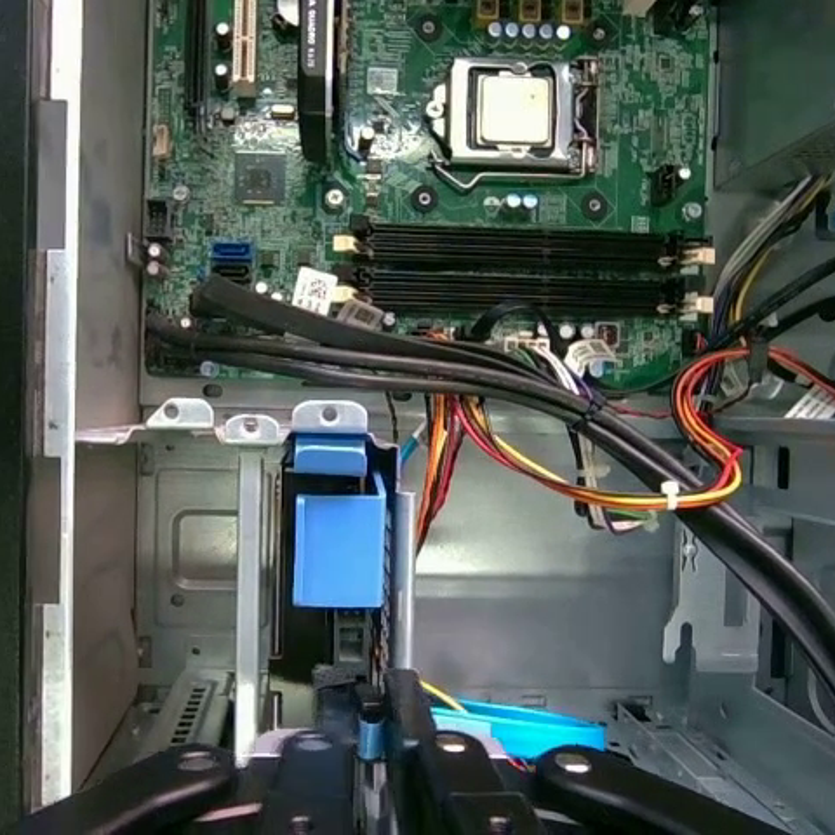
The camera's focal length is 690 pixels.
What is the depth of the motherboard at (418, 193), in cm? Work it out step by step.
Physical size ≈ 24.6 cm
Edge pixels: (146, 193), (703, 193)
Size in pixels = 703 - 146 = 557 px
Depth = focal length × physical size / size in pixels = 690 × 24.6 / 557 = 30.5 cm
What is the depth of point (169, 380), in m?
0.305
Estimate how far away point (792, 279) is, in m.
0.313
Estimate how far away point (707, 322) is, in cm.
30.2
